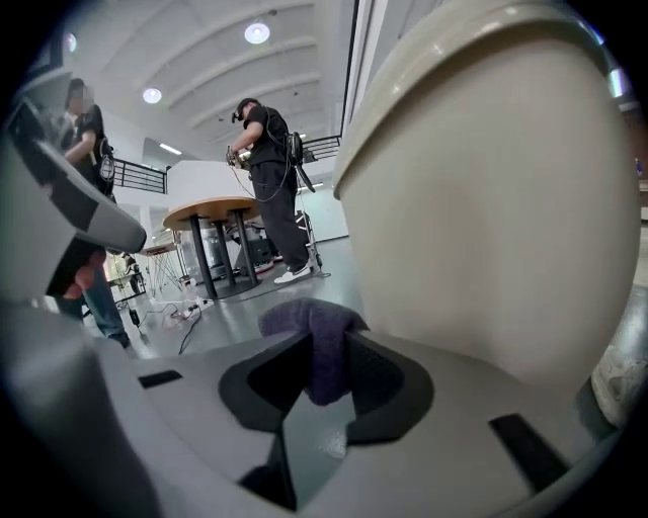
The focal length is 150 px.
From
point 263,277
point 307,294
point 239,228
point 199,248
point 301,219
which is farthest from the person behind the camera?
point 301,219

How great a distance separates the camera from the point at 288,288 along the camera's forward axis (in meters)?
1.088

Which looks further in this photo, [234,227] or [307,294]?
[234,227]

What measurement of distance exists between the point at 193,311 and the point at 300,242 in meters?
0.929

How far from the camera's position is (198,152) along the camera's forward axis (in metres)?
4.639

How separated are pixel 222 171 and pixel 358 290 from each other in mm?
4462

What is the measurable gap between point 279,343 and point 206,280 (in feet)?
4.753

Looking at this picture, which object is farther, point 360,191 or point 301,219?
point 301,219

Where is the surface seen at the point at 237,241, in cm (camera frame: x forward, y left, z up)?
(184.6, 116.6, 16.7)

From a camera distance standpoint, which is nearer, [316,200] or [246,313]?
[246,313]

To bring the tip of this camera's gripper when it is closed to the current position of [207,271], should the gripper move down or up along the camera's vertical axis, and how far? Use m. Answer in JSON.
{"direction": "down", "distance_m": 0.101}

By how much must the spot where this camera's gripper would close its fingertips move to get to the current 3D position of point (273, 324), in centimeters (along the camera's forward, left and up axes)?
(0.7, 3.5, -0.4)

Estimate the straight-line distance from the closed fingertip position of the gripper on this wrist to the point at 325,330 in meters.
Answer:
0.009

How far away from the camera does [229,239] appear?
184.0 centimetres

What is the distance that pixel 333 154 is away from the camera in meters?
4.796

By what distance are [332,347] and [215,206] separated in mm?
1319

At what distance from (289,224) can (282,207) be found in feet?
0.432

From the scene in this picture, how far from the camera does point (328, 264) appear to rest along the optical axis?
167.1cm

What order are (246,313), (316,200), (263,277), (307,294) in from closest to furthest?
(246,313), (307,294), (263,277), (316,200)

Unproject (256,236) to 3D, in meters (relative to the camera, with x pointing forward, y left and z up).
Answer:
(2.013, 0.964, 0.247)

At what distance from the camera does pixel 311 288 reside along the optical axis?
100.3 cm

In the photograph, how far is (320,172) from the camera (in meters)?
4.699

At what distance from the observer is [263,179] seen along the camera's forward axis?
104.1 cm

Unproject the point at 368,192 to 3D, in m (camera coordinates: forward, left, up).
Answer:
(0.109, -0.032, 0.047)

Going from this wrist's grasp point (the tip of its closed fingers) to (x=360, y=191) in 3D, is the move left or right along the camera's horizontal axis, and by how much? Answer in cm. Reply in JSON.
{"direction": "right", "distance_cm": 3.6}

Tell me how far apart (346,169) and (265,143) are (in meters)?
1.252

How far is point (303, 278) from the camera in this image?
1277 millimetres
